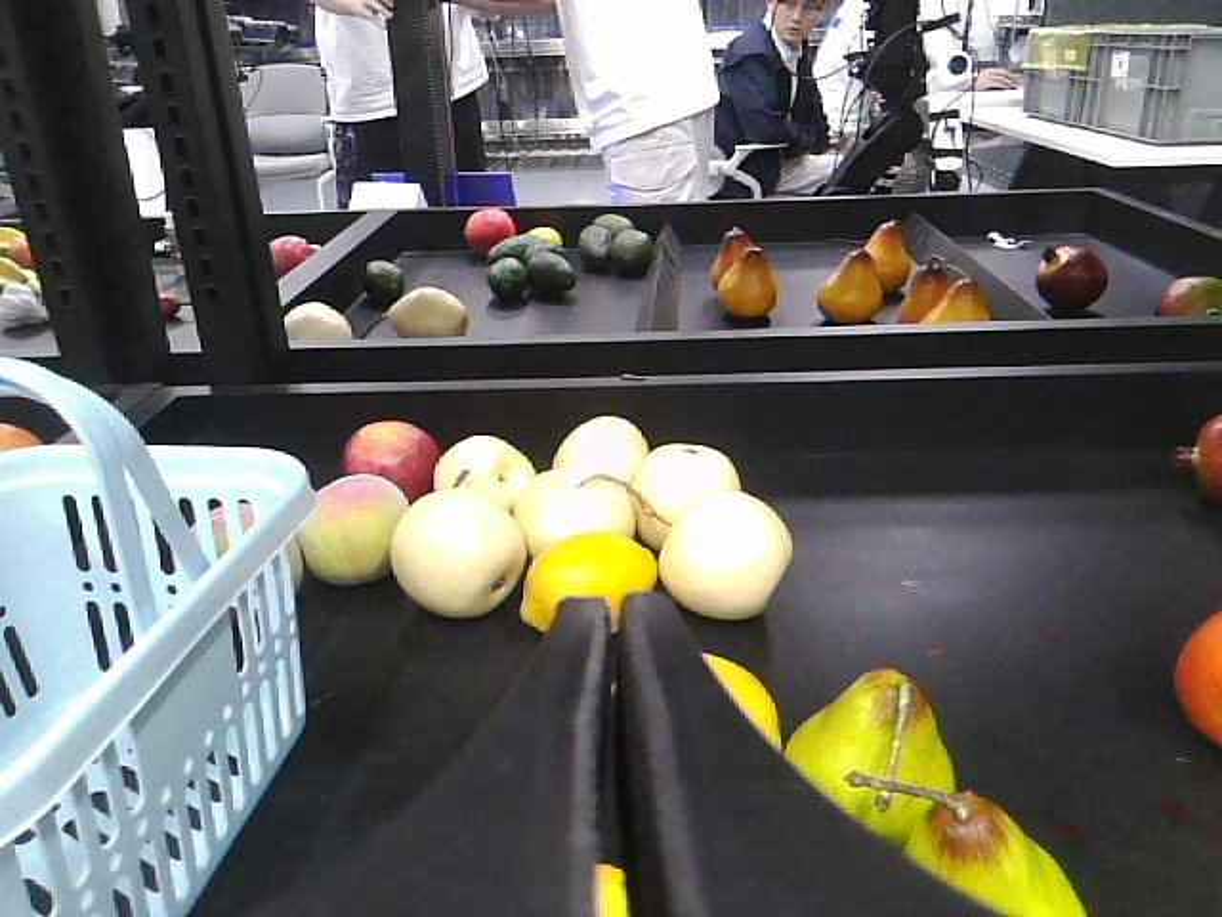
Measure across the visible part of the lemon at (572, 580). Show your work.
Real size ≈ 8.1 cm
Edge pixels: (526, 580), (655, 580)
Size in pixels = 655 - 526 = 129 px
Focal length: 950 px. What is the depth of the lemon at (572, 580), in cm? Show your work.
Distance = focal length × real size / size in pixels = 950 × 8.1 / 129 = 59.7 cm
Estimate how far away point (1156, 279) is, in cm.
128.0
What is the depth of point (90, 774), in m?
0.335
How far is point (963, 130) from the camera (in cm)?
224.2
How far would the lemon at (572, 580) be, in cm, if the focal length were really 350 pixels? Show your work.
Distance = focal length × real size / size in pixels = 350 × 8.1 / 129 = 22.0 cm
